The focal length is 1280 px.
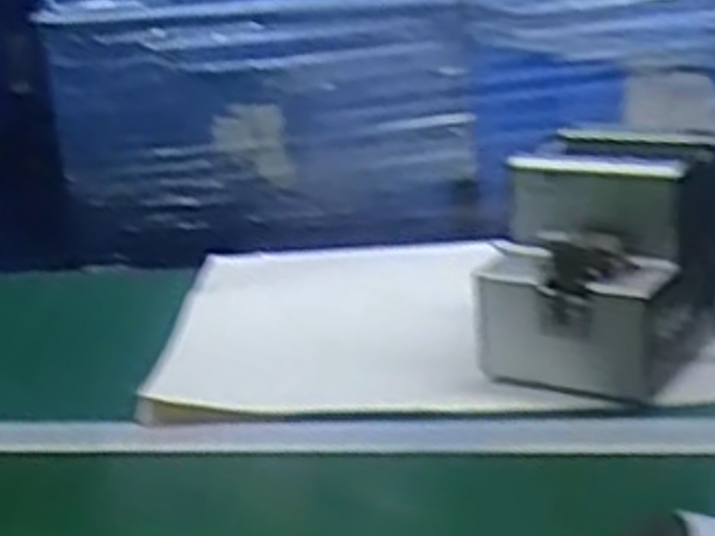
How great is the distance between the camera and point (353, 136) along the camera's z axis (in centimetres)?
124.5

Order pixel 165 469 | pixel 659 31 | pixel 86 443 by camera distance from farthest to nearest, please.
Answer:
pixel 165 469 → pixel 659 31 → pixel 86 443

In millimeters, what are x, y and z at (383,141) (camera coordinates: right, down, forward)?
(25, -123, 1238)

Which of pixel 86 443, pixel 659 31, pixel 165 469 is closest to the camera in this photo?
pixel 86 443

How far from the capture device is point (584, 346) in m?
0.84

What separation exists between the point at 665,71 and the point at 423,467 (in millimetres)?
492

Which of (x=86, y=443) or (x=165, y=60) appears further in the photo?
(x=165, y=60)

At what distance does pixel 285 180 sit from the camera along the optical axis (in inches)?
50.03

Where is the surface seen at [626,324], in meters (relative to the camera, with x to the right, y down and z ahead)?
(0.174, 0.037, 0.830)

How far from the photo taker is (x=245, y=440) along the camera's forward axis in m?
0.83

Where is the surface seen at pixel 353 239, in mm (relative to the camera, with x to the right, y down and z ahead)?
(-4, -28, 1273)

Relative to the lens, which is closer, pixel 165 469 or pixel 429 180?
pixel 429 180

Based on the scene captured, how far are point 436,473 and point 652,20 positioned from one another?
1.735ft

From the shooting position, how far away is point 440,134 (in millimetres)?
1214

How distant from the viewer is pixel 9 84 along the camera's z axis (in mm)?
2202

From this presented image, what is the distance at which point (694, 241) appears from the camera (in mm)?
882

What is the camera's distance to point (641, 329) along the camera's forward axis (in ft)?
2.73

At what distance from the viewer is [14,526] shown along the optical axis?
1.43 meters

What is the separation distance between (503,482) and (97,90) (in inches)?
23.13

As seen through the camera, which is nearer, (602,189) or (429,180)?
(602,189)

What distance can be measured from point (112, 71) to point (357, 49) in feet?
0.78

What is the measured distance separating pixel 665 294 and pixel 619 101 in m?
0.39

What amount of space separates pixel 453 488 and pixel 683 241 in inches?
23.55
